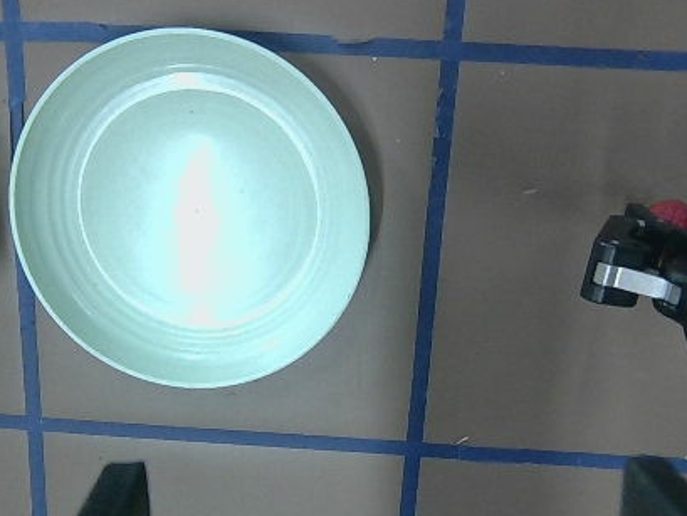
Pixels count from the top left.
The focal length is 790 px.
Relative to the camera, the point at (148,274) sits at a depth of 45.8cm.
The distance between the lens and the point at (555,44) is 42.5cm.
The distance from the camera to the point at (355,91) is 43.4cm.
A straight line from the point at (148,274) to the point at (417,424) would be 18.6cm long.
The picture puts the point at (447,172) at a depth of 44.4cm.
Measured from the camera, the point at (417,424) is 48.3cm away.
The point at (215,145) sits 43.9cm from the camera.
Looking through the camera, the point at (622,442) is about 48.2cm away.
